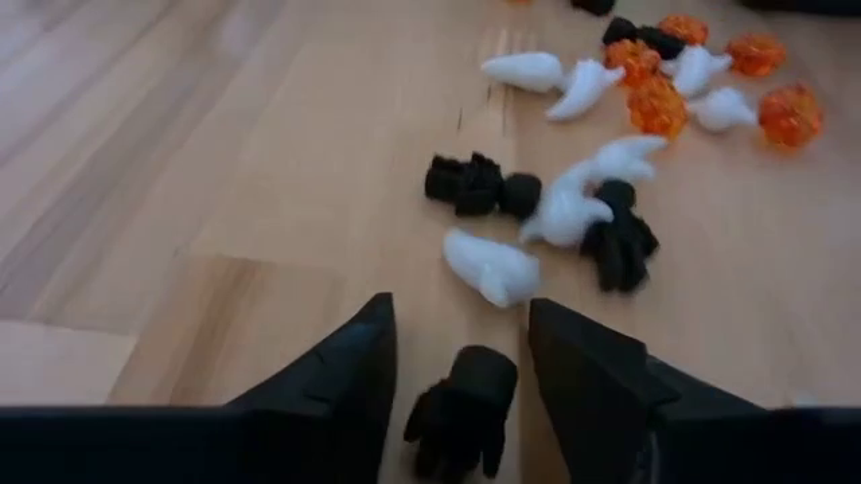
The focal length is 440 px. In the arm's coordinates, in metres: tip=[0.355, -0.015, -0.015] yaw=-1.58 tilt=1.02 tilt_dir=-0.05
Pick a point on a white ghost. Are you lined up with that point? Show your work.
White ghost: pixel (501, 270)
Where the gripper would land if lowered vertically: (473, 324)
Gap right in the image ≈ 0.007 m
Gap up in the image ≈ 0.010 m
Image right, in the arm's axes = (cos(yaw), sin(yaw)) = (cos(-1.58), sin(-1.58)) = (-0.009, -1.000)
Image up, in the arm's axes = (-sin(yaw), cos(yaw)) = (1.000, -0.009)
Move = gap right × image right + gap up × image up = 0.007 × (-0.009, -1.000) + 0.010 × (1.000, -0.009) = (0.010, -0.007) m
Target = tip + move = (0.355, -0.015) + (0.010, -0.007) = (0.365, -0.022) m
Length of the move = √(0.010² + (-0.007)²) = 0.012 m
Lined up (within 0.02 m)? 0.012 < 0.02, so yes
